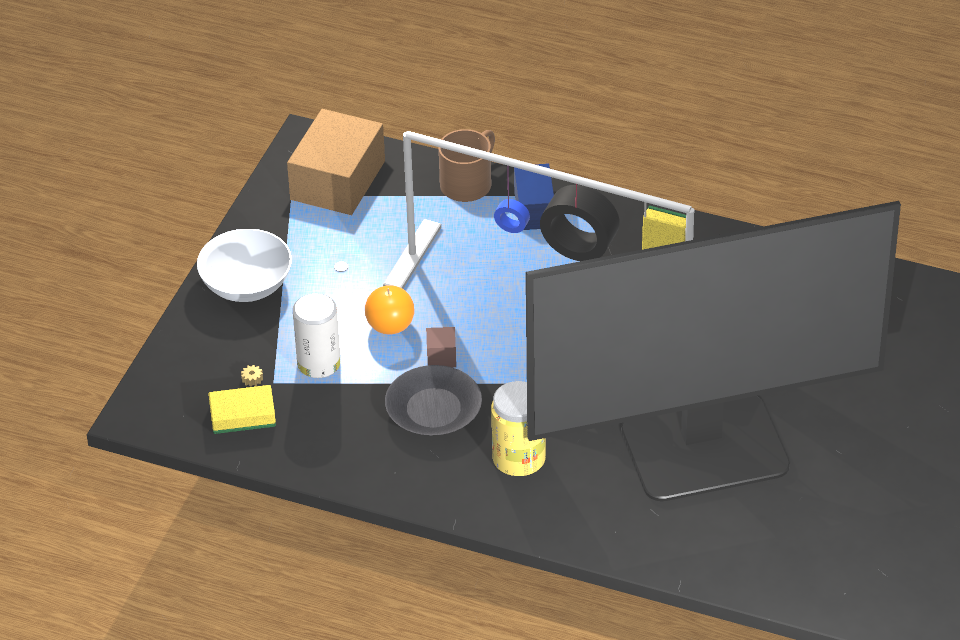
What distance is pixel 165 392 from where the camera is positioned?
15.156 ft

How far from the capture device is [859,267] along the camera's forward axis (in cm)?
432.3

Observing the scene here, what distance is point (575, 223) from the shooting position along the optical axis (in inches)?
191.54

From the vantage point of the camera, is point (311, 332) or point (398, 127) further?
point (398, 127)

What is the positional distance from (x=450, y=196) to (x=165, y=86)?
4.469ft

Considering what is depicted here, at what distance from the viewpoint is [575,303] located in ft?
13.88

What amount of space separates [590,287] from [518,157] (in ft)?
5.74

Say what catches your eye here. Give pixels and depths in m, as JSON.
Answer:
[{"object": "can", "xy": [316, 335], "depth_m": 4.564}, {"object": "sponge", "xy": [242, 409], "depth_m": 4.550}]

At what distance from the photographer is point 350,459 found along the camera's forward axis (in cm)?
451.5

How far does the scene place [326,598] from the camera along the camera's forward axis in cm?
516.3

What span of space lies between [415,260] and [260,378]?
1.115 ft

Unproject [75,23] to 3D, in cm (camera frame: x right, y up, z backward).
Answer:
(-82.5, 60.5, -625.7)

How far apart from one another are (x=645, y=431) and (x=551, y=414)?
8.42 inches

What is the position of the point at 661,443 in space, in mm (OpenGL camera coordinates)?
(267, -182, -4513)

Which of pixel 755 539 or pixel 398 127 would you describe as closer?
pixel 755 539

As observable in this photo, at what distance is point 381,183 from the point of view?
4942 millimetres

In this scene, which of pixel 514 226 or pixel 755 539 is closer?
pixel 755 539

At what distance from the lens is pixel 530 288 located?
13.738 feet
